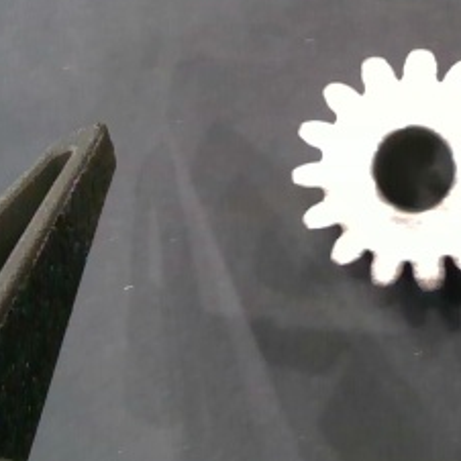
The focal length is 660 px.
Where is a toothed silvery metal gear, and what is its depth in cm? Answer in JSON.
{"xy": [417, 113], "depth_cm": 11.4}
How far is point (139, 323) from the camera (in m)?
0.152
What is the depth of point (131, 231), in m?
0.152
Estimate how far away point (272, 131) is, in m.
0.147
